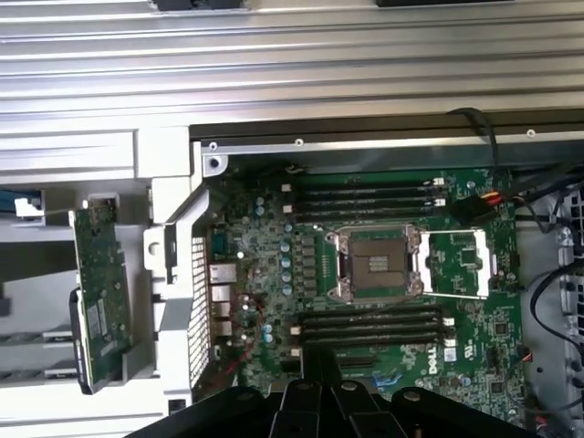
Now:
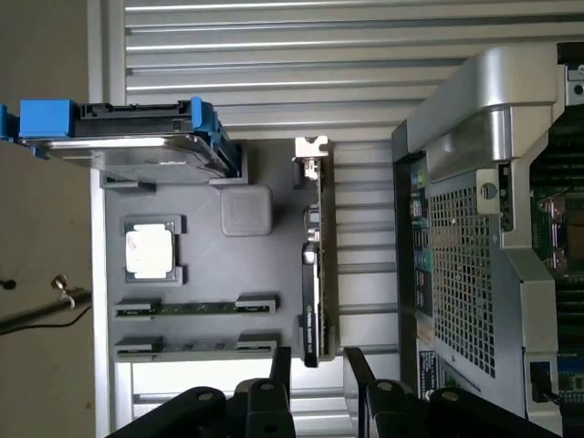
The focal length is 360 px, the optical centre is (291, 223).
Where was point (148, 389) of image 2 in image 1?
out of view
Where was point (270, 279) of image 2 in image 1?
hidden
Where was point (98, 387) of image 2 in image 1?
out of view
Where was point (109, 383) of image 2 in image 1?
out of view
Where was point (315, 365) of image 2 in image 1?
[90, 392]
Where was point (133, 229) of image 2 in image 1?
out of view
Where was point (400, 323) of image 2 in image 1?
hidden
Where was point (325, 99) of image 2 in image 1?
hidden
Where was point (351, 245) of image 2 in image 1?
hidden
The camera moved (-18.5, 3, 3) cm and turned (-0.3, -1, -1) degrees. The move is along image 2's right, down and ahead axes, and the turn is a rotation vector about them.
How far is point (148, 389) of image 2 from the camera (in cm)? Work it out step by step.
In image 1: out of view, so can't triangulate
Estimated depth ≈ 34.7 cm
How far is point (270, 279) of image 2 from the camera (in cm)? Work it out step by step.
In image 1: hidden, so can't triangulate
Estimated depth ≈ 34.1 cm
